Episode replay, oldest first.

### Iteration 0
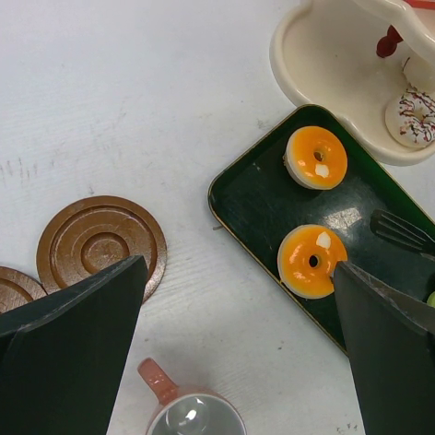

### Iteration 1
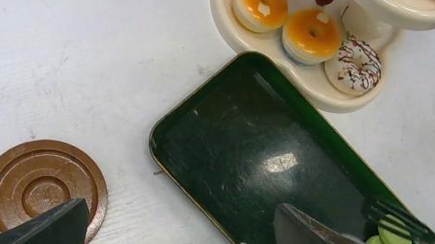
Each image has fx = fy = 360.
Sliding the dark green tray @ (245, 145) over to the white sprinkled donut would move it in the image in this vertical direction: up.
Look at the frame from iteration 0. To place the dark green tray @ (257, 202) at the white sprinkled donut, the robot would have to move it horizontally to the right in the image.
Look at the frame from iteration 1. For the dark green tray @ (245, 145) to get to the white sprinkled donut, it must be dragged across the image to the right.
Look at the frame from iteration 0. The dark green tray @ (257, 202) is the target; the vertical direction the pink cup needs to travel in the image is up.
